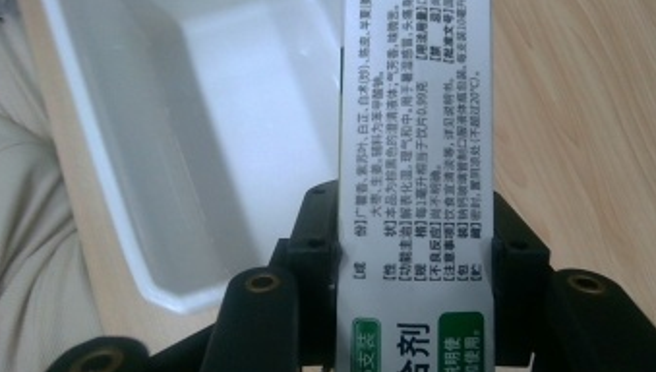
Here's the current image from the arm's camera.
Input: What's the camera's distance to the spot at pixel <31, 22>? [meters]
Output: Close to 0.362 m.
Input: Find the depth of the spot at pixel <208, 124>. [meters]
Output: About 0.347 m.
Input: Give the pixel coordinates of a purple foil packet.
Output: I don't see the purple foil packet anywhere in the frame.
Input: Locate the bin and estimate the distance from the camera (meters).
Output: <188, 111>, 0.348 m
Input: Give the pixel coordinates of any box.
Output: <417, 82>
